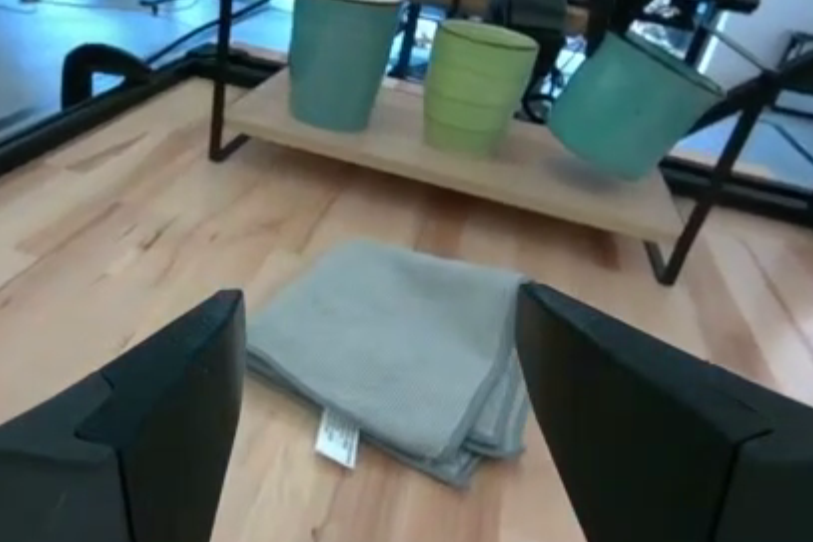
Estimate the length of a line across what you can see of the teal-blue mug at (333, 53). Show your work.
Physical size ≈ 8.5 cm
Endpoints: (290, 45), (386, 64)
Apparent size = √((386 - 290)² + (64 - 45)²) = 98 px
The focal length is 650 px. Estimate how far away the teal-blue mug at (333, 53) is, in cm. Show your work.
Distance from the camera = focal length · physical size / apparent size = 650 · 8.5 / 98 = 56.4 cm
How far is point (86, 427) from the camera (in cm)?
6.2
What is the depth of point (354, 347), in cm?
37.2
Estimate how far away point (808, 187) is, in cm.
70.8
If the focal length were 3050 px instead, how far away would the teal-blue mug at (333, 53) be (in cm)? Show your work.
Distance from the camera = focal length · physical size / apparent size = 3050 · 8.5 / 98 = 264.5 cm
